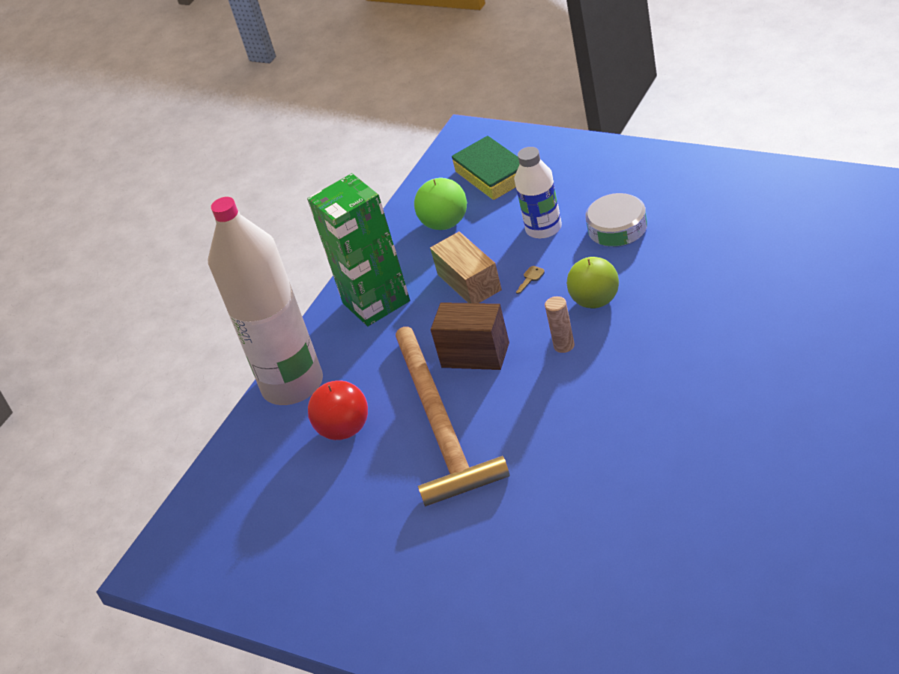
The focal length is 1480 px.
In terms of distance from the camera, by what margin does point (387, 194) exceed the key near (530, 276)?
1.50 m, approximately.
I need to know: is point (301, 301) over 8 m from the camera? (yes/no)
No
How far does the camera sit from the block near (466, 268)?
Depth: 2.04 m.
